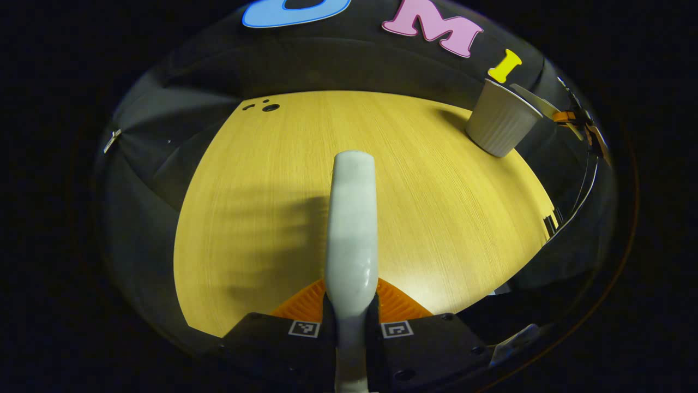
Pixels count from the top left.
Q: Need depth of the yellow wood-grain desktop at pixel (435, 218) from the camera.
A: That's 27.0 cm.
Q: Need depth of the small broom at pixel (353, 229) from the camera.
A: That's 11.7 cm.
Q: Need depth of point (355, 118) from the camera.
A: That's 41.3 cm.
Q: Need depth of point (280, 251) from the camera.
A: That's 21.4 cm.
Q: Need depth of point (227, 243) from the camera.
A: That's 20.7 cm.
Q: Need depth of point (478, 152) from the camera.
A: That's 40.1 cm.
